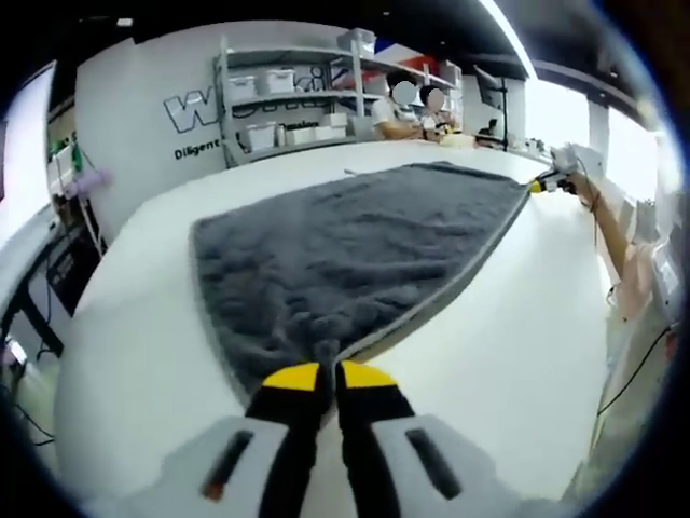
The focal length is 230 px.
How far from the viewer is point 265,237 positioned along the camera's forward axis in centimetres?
24.7

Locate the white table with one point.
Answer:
[140,324]

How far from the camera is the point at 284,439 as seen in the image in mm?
52

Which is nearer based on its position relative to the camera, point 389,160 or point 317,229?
point 317,229

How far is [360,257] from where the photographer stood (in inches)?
7.99

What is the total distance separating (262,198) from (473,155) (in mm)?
956

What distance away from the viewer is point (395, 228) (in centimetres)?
24.6

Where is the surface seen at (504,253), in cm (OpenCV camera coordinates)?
(18.9, -0.7, 20.7)

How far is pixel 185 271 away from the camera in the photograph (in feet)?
0.747

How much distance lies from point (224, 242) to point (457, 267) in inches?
10.01

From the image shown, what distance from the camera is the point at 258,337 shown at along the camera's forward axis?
0.138 metres

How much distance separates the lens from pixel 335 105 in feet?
8.548

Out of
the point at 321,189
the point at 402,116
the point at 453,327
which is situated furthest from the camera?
the point at 402,116

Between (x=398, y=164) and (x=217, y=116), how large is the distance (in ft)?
7.706

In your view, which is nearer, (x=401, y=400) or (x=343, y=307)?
(x=401, y=400)

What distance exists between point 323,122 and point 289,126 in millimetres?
468

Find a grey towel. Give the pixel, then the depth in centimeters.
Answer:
[356, 237], 23.3 centimeters

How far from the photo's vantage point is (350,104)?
2.699 meters

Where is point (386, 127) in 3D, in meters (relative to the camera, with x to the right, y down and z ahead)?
(0.344, -0.927, 1.389)
